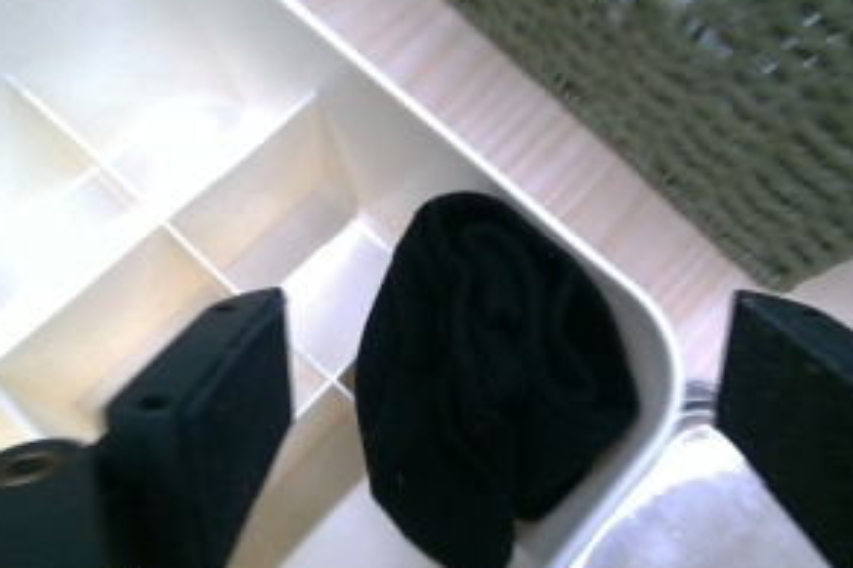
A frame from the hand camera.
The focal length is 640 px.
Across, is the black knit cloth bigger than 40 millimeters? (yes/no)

yes

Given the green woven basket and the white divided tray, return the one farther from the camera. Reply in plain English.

Looking at the green woven basket and the white divided tray, the one further back is the white divided tray.

